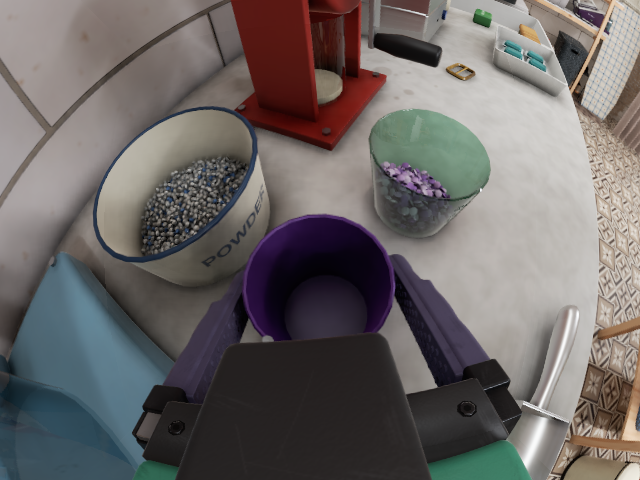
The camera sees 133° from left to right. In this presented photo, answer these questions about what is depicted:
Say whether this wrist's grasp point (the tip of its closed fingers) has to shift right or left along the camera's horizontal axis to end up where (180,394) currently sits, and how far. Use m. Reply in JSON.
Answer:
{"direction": "left", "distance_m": 0.044}

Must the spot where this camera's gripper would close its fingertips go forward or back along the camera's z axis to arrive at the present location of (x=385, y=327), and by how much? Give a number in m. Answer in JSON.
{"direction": "forward", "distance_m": 0.025}

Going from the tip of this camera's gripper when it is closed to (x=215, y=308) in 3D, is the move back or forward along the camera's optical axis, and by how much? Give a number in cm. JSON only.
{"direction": "back", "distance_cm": 4.4}

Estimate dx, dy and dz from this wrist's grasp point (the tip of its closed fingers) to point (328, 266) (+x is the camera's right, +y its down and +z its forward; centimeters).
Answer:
(0.6, -0.3, 3.0)

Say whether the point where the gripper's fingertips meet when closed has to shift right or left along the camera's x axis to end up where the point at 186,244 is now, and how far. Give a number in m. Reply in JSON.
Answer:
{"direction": "left", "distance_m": 0.078}

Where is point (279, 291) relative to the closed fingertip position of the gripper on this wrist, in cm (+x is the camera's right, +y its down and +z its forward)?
(-2.8, 1.3, 1.5)

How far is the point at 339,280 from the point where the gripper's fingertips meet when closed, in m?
0.045

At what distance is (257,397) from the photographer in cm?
3.5

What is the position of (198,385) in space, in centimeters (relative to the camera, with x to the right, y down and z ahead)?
(-4.0, 4.8, 7.6)

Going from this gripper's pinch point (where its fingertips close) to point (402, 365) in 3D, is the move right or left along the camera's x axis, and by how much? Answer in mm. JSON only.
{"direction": "right", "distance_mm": 59}

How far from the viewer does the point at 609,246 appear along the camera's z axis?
1.053m

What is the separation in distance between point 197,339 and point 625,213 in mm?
2586

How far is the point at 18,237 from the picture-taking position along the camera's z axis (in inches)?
7.43

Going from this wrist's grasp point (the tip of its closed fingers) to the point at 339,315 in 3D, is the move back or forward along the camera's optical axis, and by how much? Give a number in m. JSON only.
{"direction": "forward", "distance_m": 0.030}

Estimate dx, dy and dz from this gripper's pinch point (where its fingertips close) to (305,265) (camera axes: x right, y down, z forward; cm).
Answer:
(-1.0, -0.4, 2.2)

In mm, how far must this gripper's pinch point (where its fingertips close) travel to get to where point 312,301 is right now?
44

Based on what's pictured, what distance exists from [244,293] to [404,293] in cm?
7.5

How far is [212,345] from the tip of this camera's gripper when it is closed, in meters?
0.085

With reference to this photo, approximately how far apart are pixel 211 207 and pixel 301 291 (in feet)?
0.387

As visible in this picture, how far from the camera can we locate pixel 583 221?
0.216 meters
